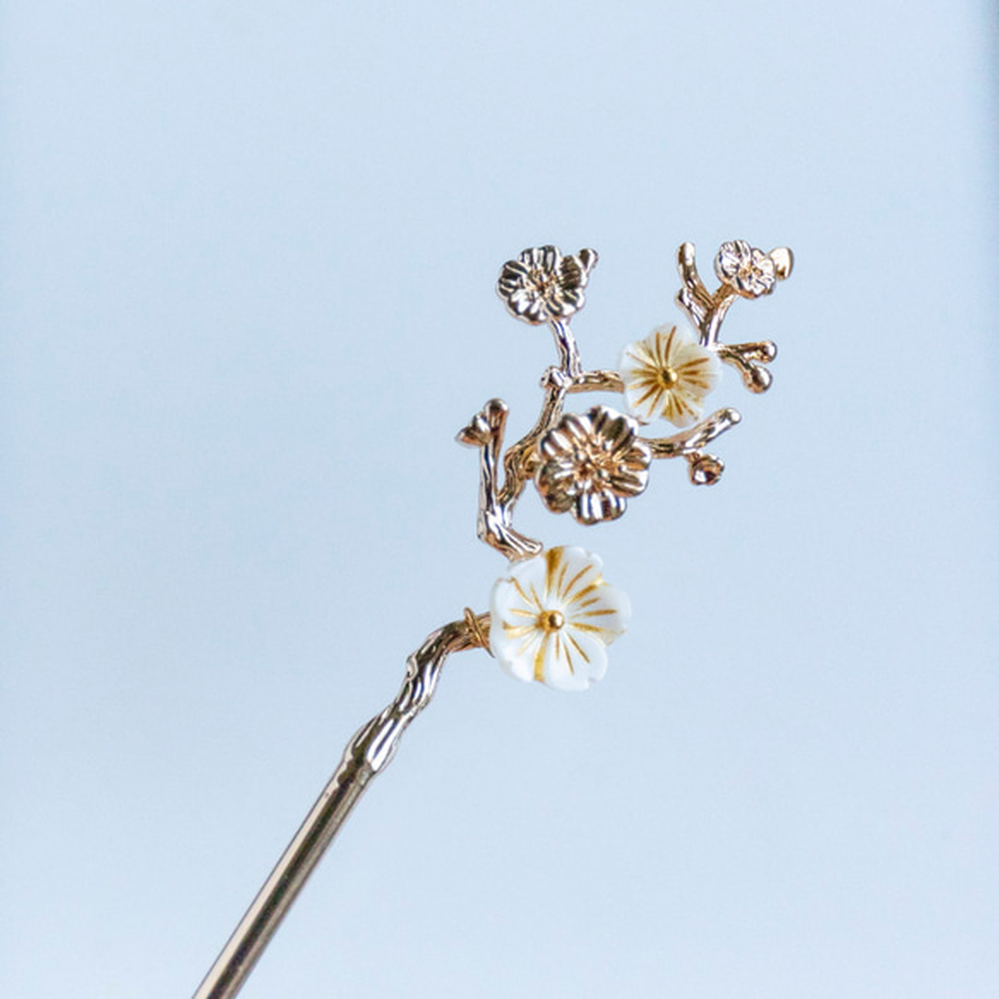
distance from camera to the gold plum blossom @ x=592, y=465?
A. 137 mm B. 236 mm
A
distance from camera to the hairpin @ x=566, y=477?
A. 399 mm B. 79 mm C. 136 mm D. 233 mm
C
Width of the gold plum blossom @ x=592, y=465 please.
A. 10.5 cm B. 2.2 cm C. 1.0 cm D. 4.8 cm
C
